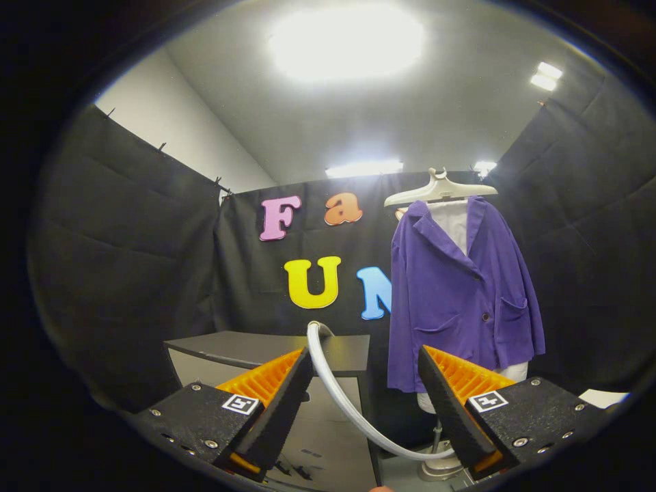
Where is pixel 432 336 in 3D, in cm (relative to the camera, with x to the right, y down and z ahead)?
(24.4, 25.2, 45.5)

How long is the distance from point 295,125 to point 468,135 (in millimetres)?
2092

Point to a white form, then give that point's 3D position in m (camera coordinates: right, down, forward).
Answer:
(454, 222), at (0.357, -0.082, 0.565)

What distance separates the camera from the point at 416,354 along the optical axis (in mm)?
455

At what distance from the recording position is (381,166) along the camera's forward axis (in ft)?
9.823

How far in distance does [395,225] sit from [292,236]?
58.8 centimetres

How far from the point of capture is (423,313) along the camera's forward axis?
48.7 centimetres

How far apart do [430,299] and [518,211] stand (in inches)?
37.07

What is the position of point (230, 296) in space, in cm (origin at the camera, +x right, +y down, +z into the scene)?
(-55.3, 31.3, 114.1)

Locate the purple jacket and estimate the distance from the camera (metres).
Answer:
(459, 294), 0.477 metres

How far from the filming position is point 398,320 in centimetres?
51.2

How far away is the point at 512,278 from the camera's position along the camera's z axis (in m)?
0.429

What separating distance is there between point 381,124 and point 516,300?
2435 mm

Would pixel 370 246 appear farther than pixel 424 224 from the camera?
Yes

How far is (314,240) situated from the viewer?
1272 millimetres

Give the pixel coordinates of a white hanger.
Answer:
[439,190]

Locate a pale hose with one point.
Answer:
(346, 402)

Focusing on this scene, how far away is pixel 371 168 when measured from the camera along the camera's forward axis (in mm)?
3029

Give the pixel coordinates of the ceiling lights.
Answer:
[346, 42]

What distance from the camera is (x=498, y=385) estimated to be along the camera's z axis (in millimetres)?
66

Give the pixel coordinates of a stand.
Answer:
(441, 465)

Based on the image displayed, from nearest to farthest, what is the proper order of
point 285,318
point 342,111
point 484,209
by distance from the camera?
point 484,209 → point 285,318 → point 342,111

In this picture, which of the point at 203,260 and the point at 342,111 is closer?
the point at 203,260
